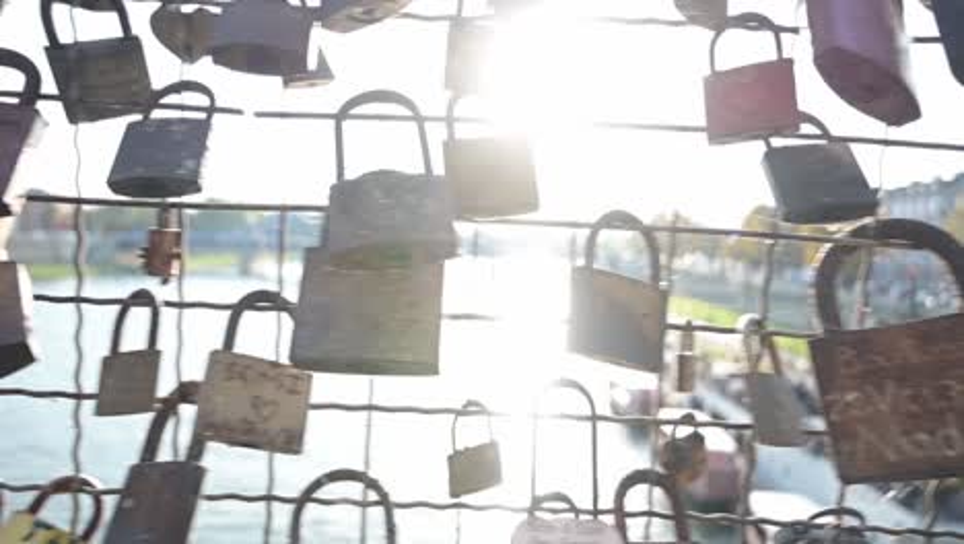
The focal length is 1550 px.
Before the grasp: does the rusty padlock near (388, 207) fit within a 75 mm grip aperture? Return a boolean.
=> True
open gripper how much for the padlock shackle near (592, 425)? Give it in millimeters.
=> Best guess: 30 mm.
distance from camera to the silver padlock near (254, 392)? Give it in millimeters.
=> 635 mm, roughly.
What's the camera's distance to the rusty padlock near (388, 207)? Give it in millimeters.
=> It's 601 mm away.
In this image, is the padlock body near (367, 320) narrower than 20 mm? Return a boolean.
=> False
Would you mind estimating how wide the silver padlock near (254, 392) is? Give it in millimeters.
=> Approximately 46 mm.
